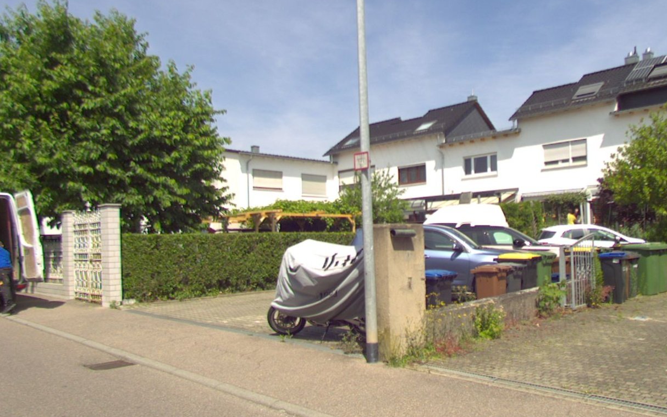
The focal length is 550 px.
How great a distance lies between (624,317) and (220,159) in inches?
528

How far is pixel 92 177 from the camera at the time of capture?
15472 mm

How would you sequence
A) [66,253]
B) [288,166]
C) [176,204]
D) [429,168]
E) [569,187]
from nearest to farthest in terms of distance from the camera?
[66,253], [176,204], [569,187], [429,168], [288,166]

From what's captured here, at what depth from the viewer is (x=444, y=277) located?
738cm

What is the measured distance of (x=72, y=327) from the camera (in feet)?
33.0

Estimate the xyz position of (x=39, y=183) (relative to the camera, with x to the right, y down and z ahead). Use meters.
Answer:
(-7.73, -0.63, 15.29)

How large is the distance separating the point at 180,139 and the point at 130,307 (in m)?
6.24

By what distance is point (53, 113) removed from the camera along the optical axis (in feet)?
49.2

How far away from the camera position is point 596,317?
27.4 feet

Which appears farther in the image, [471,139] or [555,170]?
[471,139]

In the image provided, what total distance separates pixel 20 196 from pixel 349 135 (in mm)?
31192

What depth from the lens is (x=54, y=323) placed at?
34.8 ft

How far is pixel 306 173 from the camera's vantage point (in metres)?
39.4

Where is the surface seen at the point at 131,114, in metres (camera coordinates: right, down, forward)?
(-5.86, -2.66, 16.72)

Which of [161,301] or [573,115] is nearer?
[161,301]

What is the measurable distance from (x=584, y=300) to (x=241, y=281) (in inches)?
348

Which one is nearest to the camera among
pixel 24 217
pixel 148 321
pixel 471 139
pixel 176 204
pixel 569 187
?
pixel 148 321

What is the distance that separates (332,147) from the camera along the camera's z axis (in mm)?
41166

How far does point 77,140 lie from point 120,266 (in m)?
5.11

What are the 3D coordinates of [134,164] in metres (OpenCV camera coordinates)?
(-5.52, -1.17, 15.90)

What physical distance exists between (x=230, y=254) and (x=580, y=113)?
20425 millimetres

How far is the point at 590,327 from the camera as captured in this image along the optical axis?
755 cm
